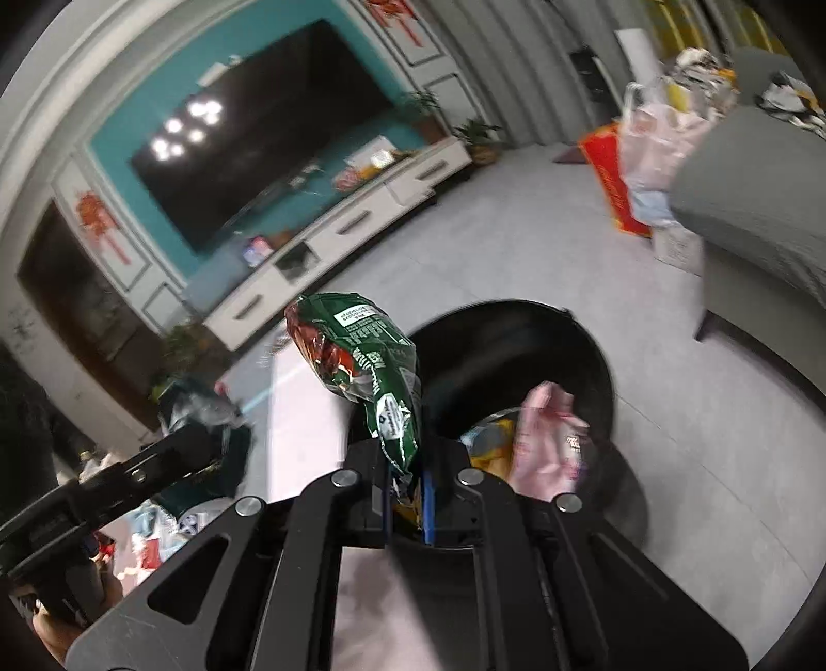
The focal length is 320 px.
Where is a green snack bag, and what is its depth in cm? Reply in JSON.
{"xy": [372, 372], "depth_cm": 10.6}
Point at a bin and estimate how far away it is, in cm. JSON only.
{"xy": [568, 351], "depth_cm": 24.0}
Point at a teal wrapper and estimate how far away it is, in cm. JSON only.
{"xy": [202, 408], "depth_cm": 11.4}
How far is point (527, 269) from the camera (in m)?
1.023
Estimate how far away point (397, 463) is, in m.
0.083
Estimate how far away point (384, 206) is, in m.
1.863
